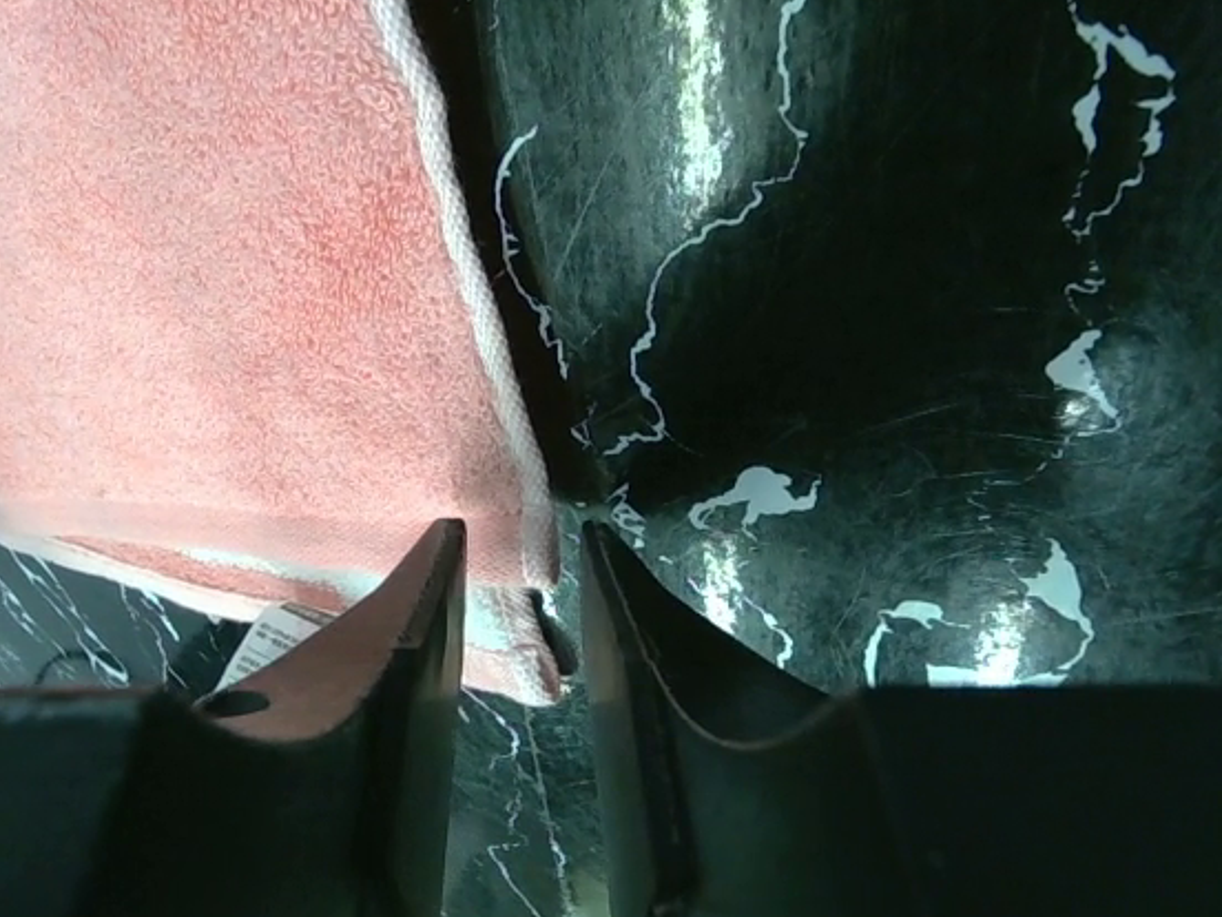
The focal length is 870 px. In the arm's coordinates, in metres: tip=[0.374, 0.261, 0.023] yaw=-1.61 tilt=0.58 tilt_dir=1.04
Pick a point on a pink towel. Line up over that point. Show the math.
Pink towel: at (147, 246)
Spot straight below the gripper: (535, 524)
Offset right in the picture ≈ -0.081 m
Offset up in the picture ≈ 0.037 m
Picture right, in the arm's axes = (cos(yaw), sin(yaw)) = (cos(-1.61), sin(-1.61)) = (-0.039, -0.999)
Picture up, in the arm's axes = (-sin(yaw), cos(yaw)) = (0.999, -0.039)
Move = offset right * picture right + offset up * picture up = -0.081 * (-0.039, -0.999) + 0.037 * (0.999, -0.039) = (0.040, 0.079) m
Target = tip + move = (0.374, 0.261) + (0.040, 0.079) = (0.414, 0.340) m
Length of the move = sqrt(0.040^2 + 0.079^2) = 0.089 m
Lined up before the move (within 0.02 m)? 0.089 >= 0.02, so no
